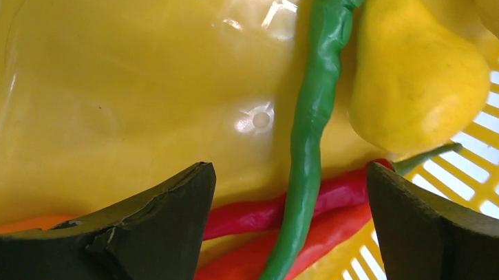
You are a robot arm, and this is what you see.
From the wrist camera's view, on which side of the gripper, right or left, could another object sit without sharing the red chili at [228, 276]'s side?
right
Nudging the red chili at [228, 276] sideways with fingers on its right side in the camera's view: toward the gripper or away from the gripper?
away from the gripper
